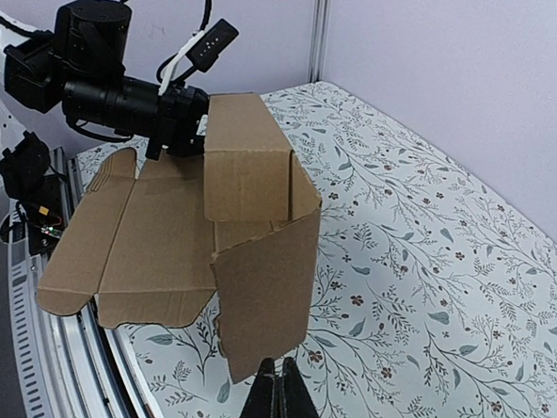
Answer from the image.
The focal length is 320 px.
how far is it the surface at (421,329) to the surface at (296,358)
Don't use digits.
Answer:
Seventeen centimetres.
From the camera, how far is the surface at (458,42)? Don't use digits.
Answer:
Fifty-two centimetres.
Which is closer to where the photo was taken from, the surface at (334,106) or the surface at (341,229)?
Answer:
The surface at (341,229).
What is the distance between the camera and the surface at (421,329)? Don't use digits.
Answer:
Thirty-seven centimetres.
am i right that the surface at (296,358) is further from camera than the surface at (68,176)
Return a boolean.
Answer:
False
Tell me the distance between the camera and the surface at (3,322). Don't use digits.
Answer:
Thirty-two centimetres.
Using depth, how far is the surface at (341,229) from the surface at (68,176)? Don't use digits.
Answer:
Fifty-three centimetres.
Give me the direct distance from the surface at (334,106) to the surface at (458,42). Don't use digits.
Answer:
Thirty-five centimetres.
